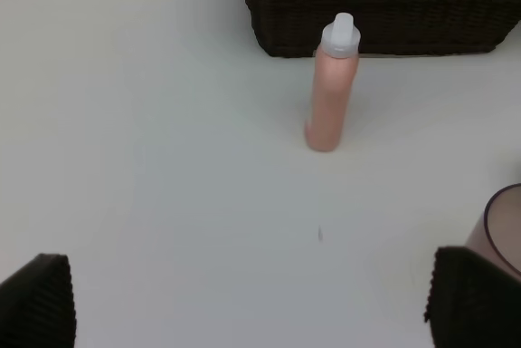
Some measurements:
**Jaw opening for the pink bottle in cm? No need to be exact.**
3 centimetres.

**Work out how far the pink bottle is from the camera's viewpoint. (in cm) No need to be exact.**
41 centimetres.

